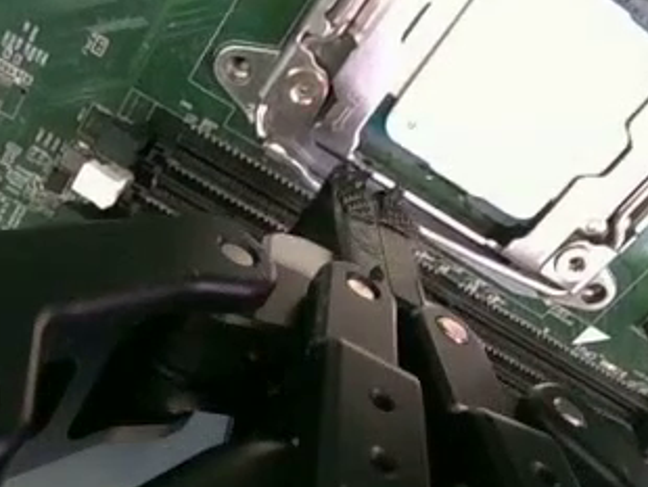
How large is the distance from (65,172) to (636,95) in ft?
0.380

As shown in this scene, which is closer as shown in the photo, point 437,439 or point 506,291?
point 437,439

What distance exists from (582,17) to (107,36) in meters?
0.089

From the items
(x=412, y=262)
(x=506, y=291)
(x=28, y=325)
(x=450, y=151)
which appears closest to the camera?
(x=28, y=325)

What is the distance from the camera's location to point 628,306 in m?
0.191

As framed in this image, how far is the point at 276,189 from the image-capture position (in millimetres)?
175

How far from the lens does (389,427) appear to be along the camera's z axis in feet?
0.289

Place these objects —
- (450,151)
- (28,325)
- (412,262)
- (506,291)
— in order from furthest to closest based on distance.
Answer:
(506,291), (450,151), (412,262), (28,325)

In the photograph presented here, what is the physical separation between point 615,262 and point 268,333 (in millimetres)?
104

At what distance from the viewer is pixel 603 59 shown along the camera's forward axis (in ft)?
0.509

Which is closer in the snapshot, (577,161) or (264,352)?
(264,352)

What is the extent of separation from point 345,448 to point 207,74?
0.336 ft

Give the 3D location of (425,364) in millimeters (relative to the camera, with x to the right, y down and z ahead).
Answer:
(14, 17, 116)

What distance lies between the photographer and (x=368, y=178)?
0.541 ft

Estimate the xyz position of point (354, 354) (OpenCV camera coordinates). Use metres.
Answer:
(0.004, 0.013, 0.098)

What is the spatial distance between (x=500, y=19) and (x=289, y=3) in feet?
0.128

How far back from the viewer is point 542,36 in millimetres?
152

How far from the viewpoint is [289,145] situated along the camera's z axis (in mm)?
168

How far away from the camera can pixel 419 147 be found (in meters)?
0.164

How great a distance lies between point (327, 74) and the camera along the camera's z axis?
159 mm

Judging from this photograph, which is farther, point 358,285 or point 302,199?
point 302,199

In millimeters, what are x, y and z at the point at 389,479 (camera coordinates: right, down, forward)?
(6, 23, 80)
